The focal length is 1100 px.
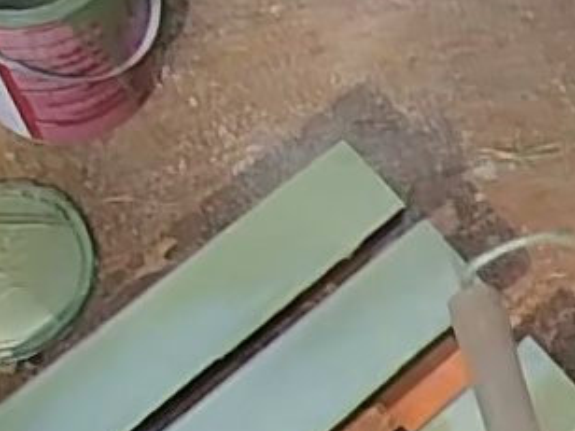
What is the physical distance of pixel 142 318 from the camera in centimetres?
61.7

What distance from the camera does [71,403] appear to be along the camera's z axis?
23.82 inches

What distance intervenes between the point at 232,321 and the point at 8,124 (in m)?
0.434

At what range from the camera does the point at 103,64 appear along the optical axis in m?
0.881

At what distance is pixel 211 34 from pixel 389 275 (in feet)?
1.553

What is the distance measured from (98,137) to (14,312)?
0.170 metres

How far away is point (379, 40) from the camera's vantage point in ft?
3.288

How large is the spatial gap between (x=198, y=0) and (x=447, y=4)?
233mm

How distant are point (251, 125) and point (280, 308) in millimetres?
381

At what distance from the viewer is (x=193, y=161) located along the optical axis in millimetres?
969

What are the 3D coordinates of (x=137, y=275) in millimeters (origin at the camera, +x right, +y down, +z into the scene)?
(-126, 50, 934)

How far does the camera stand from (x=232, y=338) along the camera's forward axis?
612 mm

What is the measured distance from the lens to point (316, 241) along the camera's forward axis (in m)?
0.634

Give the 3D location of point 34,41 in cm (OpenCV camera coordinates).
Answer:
(-18.9, -13.0, 83.0)

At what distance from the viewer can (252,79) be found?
0.993 m

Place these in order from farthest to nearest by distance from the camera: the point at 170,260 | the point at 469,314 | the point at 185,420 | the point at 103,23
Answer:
the point at 170,260 → the point at 103,23 → the point at 185,420 → the point at 469,314

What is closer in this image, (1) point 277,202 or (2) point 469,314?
(2) point 469,314

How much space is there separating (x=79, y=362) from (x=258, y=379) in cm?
10.0

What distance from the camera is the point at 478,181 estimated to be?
3.111ft

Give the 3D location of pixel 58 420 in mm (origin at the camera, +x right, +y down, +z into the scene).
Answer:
(-123, 111, 603)

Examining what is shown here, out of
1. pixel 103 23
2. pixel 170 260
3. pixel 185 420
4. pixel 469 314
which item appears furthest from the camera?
pixel 170 260

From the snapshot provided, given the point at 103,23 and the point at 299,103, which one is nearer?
the point at 103,23

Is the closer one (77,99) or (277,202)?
(277,202)
